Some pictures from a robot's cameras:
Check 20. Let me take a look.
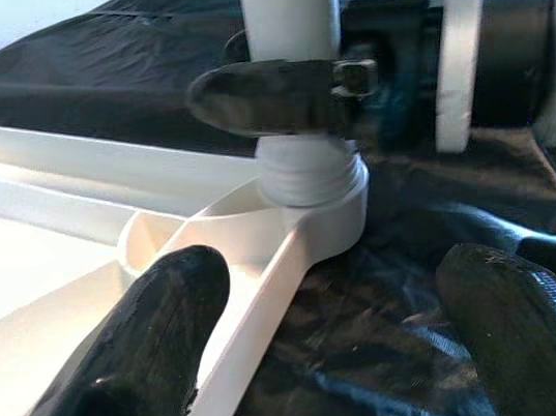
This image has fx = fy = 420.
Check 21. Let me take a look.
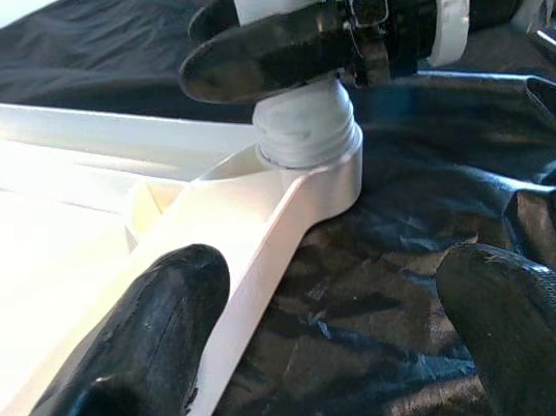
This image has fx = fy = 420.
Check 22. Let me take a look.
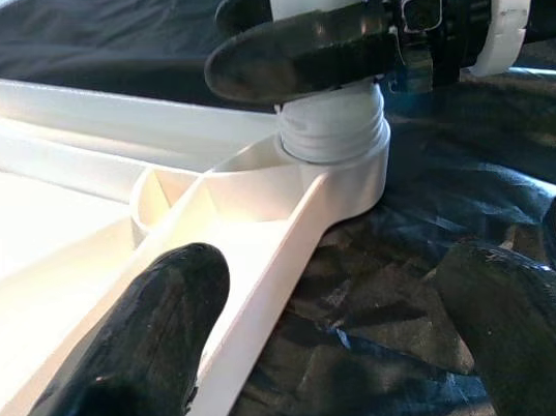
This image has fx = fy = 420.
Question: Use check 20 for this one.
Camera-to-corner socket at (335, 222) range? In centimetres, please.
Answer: Roughly 20.0 cm.

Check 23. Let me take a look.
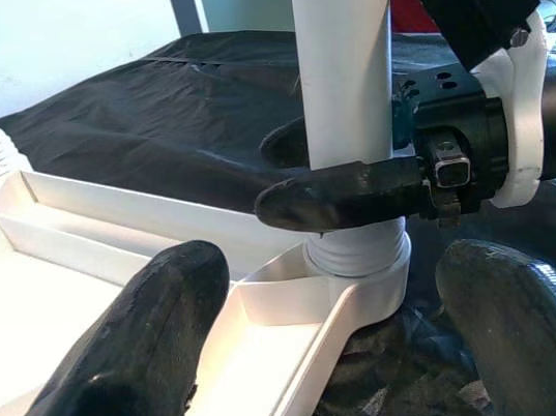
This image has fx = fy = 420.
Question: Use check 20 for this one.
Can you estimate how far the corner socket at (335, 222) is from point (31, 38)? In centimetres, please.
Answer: About 59.2 cm.

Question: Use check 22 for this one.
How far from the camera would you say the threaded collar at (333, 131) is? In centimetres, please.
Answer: I'd estimate 17.7 cm.

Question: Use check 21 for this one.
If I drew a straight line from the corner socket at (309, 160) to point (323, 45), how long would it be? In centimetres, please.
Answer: 6.1 cm or so.

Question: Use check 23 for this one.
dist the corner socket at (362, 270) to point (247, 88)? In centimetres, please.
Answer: roughly 36.3 cm

